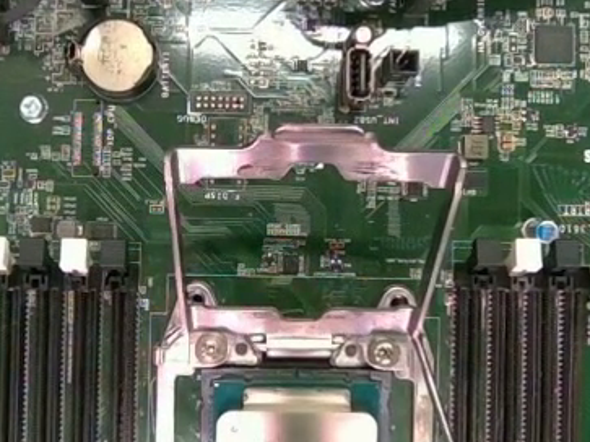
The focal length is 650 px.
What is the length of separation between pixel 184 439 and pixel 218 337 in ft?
0.10

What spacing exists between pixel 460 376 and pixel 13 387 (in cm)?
12.1

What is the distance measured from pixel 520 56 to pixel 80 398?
0.15m

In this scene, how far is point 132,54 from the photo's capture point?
172 mm

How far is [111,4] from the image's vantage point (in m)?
0.18

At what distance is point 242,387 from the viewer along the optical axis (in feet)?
0.56

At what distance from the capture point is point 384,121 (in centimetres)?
18.2

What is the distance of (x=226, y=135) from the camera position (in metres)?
0.18

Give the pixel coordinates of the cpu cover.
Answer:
(314, 150)

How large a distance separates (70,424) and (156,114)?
0.289ft

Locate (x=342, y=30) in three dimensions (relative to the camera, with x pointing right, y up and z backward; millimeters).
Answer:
(13, 54, -182)

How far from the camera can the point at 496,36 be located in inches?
7.30

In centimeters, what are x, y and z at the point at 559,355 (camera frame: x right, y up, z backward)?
(7.2, -3.6, -17.9)

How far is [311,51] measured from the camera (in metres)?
0.18

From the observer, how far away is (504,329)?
179mm

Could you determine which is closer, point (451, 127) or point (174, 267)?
point (174, 267)
